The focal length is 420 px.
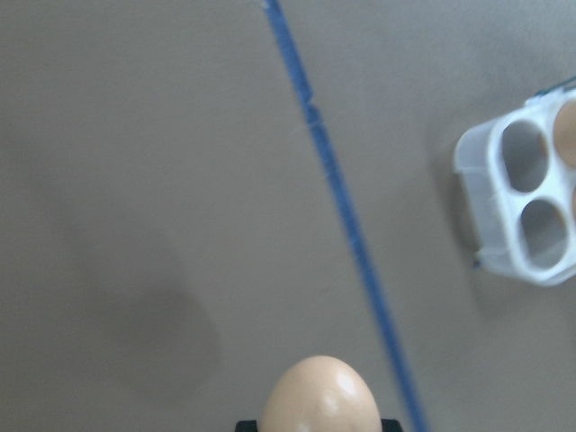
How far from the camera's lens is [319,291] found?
0.245 metres

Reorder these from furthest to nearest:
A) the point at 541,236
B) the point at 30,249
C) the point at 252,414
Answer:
the point at 541,236, the point at 252,414, the point at 30,249

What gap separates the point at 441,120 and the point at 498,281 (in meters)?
0.115

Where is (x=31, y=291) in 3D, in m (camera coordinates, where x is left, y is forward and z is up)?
(0.124, 0.202, -0.035)

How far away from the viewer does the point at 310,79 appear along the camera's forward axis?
0.244 meters

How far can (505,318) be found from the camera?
28.4 centimetres

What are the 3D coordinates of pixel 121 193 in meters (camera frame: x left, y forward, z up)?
(0.085, 0.214, 0.013)

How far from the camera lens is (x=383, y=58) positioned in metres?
0.259

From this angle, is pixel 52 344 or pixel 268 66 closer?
pixel 52 344

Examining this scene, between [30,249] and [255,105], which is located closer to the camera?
[30,249]

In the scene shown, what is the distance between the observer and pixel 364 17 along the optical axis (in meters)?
0.255

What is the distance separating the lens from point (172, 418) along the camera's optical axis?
0.220 metres

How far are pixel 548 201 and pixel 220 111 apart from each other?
0.692 ft

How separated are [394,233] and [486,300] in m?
0.082

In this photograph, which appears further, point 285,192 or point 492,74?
point 492,74

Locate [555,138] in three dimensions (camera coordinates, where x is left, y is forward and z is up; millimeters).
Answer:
(-164, 256, 49)

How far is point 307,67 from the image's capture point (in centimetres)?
24.4

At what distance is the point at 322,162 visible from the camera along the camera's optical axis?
0.808 ft

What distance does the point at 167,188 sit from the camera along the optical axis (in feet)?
0.724

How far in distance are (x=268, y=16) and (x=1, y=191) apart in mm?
166

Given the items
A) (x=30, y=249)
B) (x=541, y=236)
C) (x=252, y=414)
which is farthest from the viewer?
(x=541, y=236)

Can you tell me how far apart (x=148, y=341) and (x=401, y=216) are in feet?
0.537

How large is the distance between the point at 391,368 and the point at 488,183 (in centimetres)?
12.7
